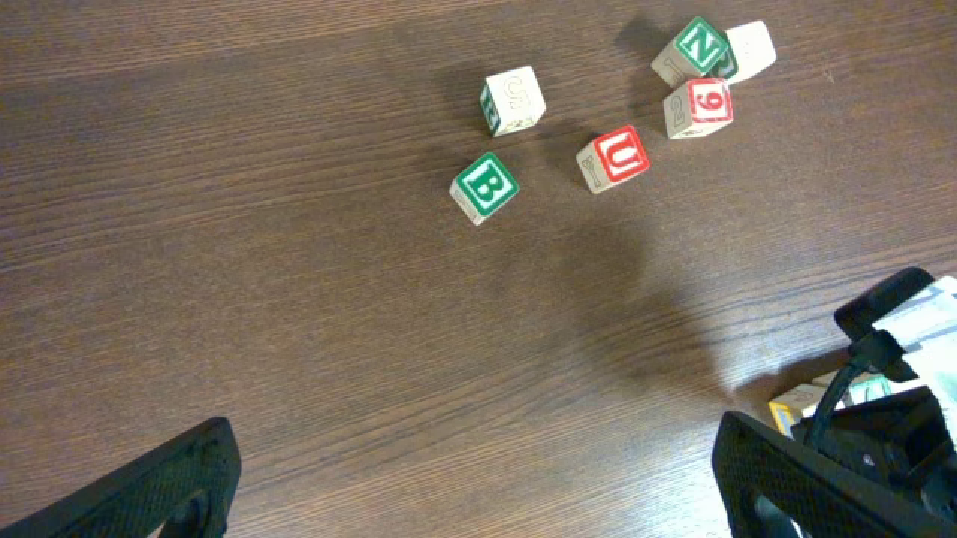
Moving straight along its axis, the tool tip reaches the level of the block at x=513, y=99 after 24.4 centimeters.
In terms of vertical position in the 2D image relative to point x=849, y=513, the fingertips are further up.
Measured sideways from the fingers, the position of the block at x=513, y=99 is 2.1 centimeters right.
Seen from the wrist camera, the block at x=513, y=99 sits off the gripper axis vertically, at 3.5 centimeters up.
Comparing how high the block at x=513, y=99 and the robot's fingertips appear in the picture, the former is higher.
